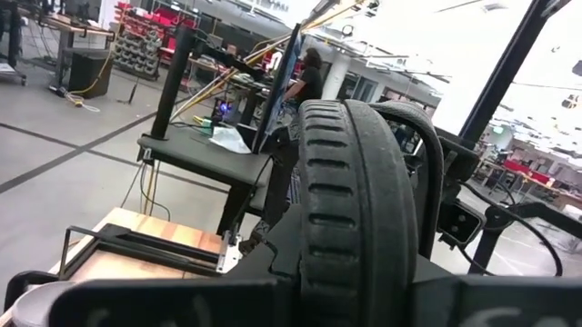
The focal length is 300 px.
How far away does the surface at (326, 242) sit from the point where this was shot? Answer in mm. 64 mm
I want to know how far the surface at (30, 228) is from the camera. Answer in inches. 69.8 in
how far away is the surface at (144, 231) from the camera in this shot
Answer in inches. 32.2 in
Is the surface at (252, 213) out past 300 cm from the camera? no
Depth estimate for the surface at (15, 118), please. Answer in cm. 285.8 cm
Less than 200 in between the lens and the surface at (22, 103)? yes
